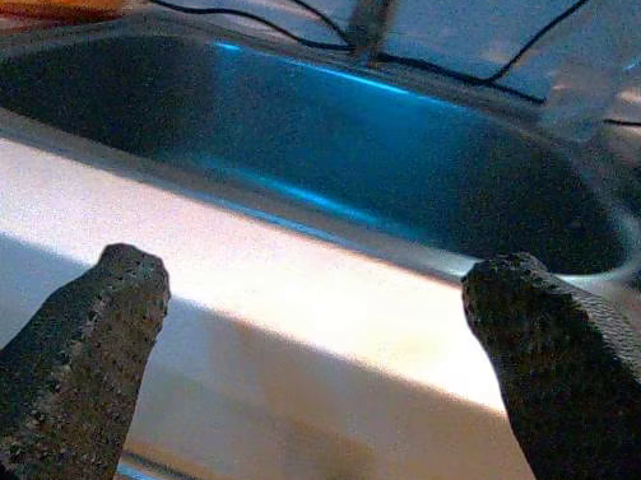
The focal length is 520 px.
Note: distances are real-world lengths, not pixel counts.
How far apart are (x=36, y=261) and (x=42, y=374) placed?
0.136 m

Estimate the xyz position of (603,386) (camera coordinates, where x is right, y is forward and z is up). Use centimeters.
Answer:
(3.7, 7.1, -1.9)

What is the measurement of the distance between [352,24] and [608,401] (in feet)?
1.834

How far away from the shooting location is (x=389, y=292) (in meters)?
0.200

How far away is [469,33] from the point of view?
0.599 m

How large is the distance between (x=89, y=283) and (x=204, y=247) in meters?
0.120

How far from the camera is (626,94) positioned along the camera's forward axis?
22.96 inches

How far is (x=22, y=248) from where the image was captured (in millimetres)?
175

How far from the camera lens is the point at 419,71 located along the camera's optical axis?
602 millimetres

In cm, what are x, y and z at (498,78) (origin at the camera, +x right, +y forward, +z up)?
(20.6, 60.5, 18.8)

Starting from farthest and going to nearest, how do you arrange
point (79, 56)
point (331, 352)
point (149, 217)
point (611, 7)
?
1. point (611, 7)
2. point (79, 56)
3. point (149, 217)
4. point (331, 352)

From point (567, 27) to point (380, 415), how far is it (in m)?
0.552

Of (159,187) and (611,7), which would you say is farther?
(611,7)

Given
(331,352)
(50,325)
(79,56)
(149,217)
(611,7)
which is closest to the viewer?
(50,325)

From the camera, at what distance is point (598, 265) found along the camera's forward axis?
1.098 ft

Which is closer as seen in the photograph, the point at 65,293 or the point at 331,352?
the point at 65,293

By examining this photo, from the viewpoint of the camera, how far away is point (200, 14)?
0.635 meters

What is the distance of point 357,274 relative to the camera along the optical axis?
0.206 m

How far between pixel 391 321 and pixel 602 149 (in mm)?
404

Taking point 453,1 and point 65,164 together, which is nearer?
point 65,164

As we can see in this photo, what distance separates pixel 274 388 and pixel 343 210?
0.426m

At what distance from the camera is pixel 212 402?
19.1cm

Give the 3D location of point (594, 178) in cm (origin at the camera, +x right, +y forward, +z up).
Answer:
(21.7, 42.3, 4.9)
